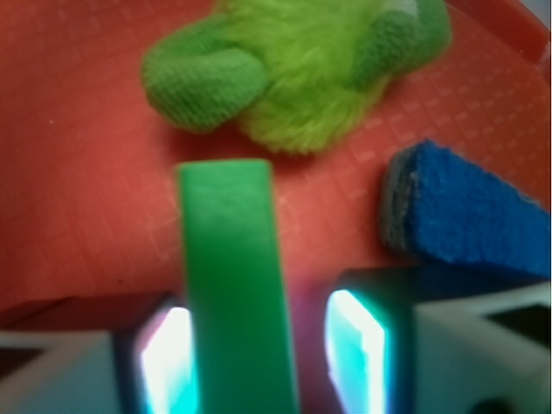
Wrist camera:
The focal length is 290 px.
### Need depth of the fuzzy yellow-green plush toy @ column 293, row 70 from the camera. In cm, please. Use a full sentence.
The image puts the fuzzy yellow-green plush toy @ column 293, row 70 at a depth of 4.9 centimetres.

### Need depth of the blue block @ column 465, row 216 from the camera. In cm, please. Use a full sentence.
The image puts the blue block @ column 465, row 216 at a depth of 6.3 centimetres.

### Need depth of the point at column 83, row 226 from the camera. In cm, please. Use a full sentence.
The image puts the point at column 83, row 226 at a depth of 6.5 centimetres.

### Need depth of the point at column 422, row 166 from the camera. In cm, please. Use a full sentence.
The image puts the point at column 422, row 166 at a depth of 6.3 centimetres.

### Need depth of the point at column 273, row 130 from the camera. In cm, please. Use a full sentence.
The image puts the point at column 273, row 130 at a depth of 5.7 centimetres.

### Need depth of the point at column 382, row 229 from the camera. In cm, please. Use a full sentence.
The image puts the point at column 382, row 229 at a depth of 7.3 centimetres.

### In this picture, how far from the camera is the point at column 412, row 173 in cm? Use a full sentence.
The camera sees the point at column 412, row 173 at a depth of 6.4 centimetres.

### is the point at column 344, row 88 closer than 2.1 centimetres to the camera
(yes/no)
No

